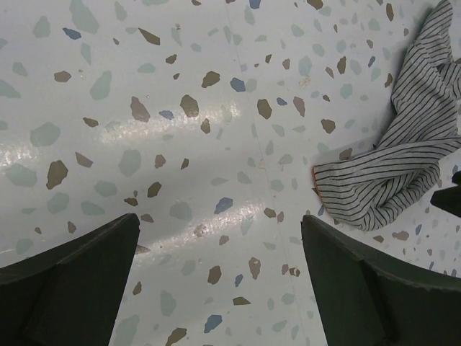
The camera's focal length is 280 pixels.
Measured only along the gripper's pointing direction, how far away from the fingertips is the striped cloth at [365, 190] in inches? Tell me briefly.
Answer:
About 3.7 inches, forward only.
Please say if the striped cloth is on the left or right of the tool. Tell me briefly.
Answer:
Right, no doubt.
